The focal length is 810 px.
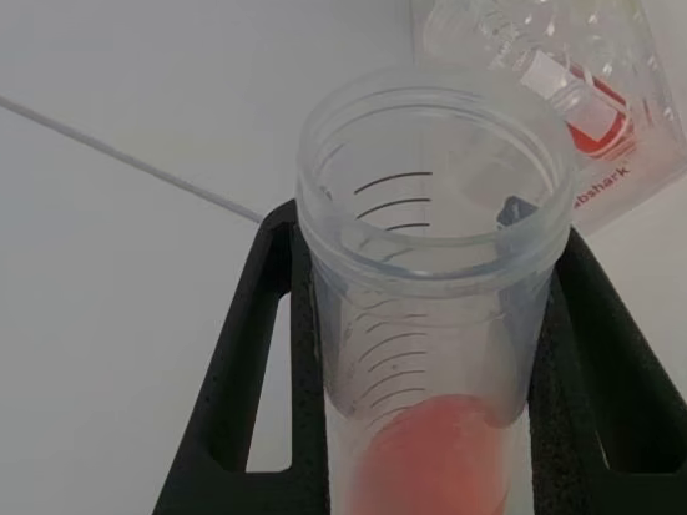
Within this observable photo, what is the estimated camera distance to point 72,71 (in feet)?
1.298

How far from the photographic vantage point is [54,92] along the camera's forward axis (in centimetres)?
38.2

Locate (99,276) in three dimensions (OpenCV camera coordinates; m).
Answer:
(-0.109, 0.008, 0.360)

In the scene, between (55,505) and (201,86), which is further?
(201,86)

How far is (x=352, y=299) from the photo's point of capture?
103mm

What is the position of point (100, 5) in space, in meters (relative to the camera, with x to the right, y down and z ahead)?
(-0.129, -0.133, 0.425)

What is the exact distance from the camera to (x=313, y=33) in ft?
1.799

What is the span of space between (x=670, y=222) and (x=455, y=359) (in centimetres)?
29.4

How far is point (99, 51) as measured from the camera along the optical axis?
1.352ft

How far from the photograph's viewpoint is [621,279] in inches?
14.63

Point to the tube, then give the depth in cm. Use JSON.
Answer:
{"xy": [429, 336], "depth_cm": 10.2}

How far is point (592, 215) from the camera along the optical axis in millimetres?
384

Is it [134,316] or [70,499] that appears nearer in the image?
[70,499]

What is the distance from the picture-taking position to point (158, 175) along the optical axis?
1.345 feet

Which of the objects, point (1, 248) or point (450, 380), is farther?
point (1, 248)

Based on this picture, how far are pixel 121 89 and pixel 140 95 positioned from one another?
11 mm

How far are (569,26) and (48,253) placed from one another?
0.955 ft

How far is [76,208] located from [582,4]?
291 millimetres
